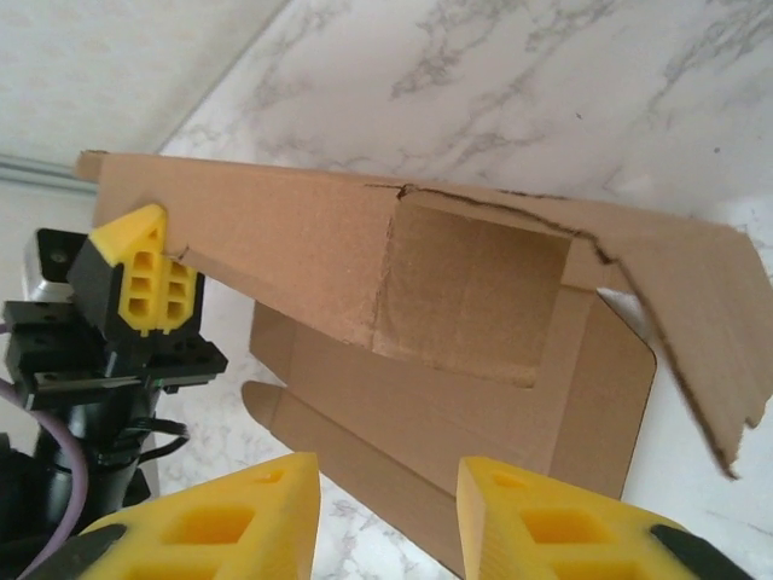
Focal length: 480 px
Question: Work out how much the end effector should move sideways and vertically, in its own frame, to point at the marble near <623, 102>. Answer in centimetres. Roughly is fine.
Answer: Shift 13 cm right and 6 cm up.

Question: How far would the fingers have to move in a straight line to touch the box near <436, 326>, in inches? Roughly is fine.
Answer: About 2 in from the box near <436, 326>.

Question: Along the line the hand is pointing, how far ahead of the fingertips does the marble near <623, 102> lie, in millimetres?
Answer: 212 mm more.

